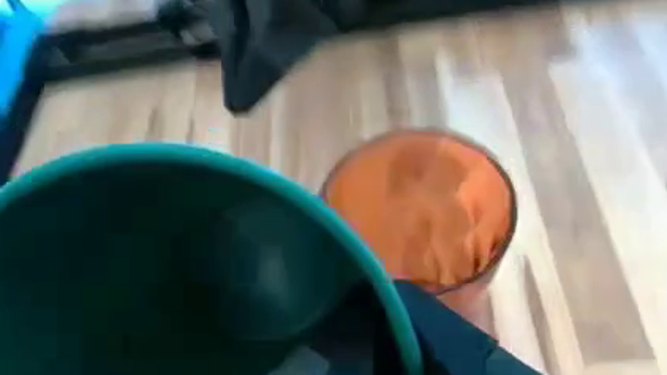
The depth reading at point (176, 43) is 62.2 cm.
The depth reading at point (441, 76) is 49.7 cm.
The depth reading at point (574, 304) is 33.8 cm.
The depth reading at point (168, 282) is 13.3 cm.
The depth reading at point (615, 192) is 37.7 cm.
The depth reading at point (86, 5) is 72.5 cm.
